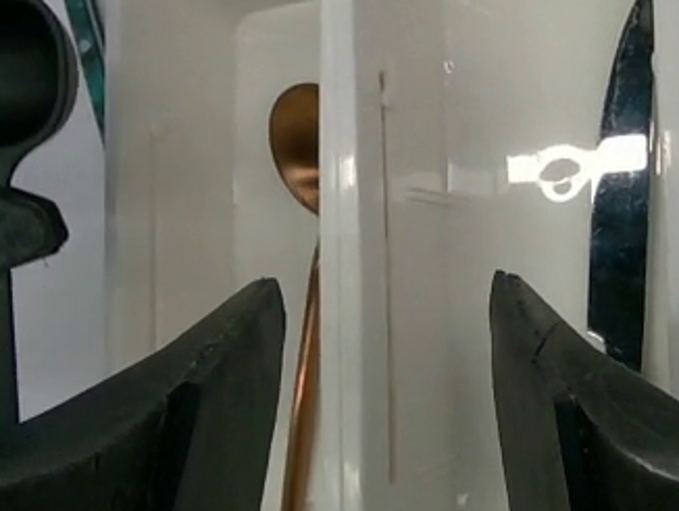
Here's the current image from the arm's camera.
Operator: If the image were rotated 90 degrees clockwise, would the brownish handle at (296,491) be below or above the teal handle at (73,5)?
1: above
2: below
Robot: 2
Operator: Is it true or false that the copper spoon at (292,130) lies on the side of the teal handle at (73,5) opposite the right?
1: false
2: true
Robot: 1
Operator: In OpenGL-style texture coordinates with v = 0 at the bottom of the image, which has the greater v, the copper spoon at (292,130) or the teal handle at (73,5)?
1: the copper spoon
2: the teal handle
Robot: 2
